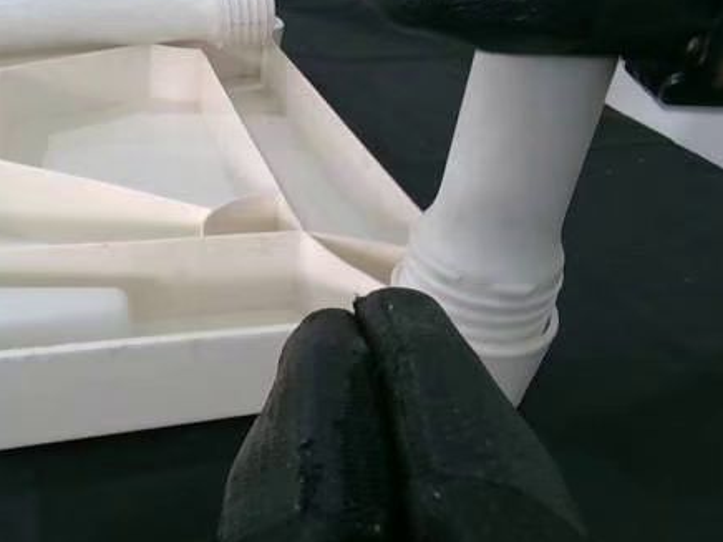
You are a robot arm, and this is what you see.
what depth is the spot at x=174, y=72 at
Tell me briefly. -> The camera is separated from the spot at x=174, y=72 by 365 mm.
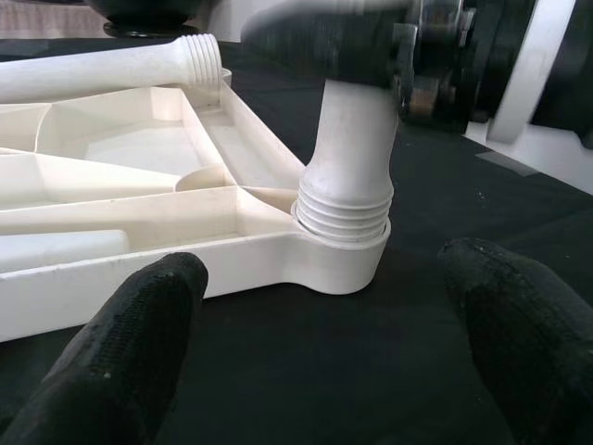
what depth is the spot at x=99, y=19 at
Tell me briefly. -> The camera is separated from the spot at x=99, y=19 by 1071 mm.
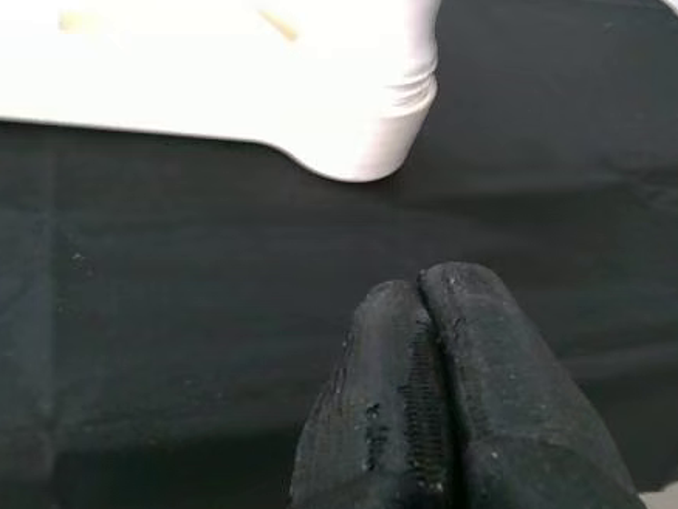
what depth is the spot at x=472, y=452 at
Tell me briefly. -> The camera is separated from the spot at x=472, y=452 by 61 mm.
